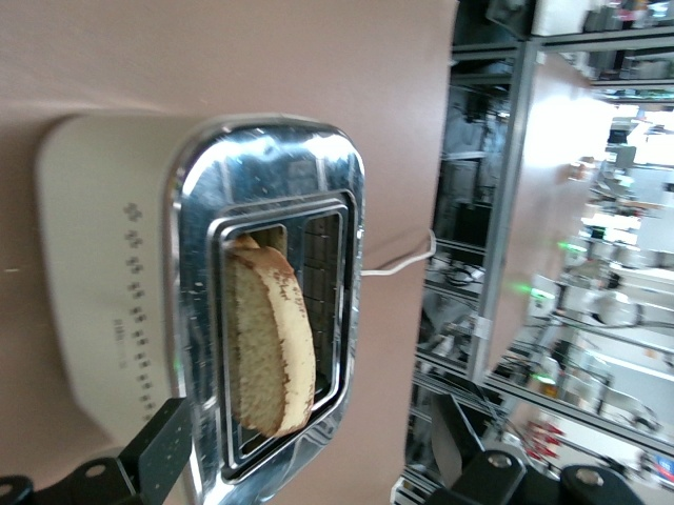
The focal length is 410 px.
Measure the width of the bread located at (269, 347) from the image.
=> Around 4.3 cm across.
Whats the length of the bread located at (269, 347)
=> Roughly 10.2 cm at its longest.
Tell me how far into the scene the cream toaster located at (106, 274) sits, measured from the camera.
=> 21.6 cm or so.
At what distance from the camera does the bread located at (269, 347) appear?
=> 20.7 cm.
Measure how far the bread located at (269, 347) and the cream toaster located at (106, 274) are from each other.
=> They're about 9.7 cm apart.
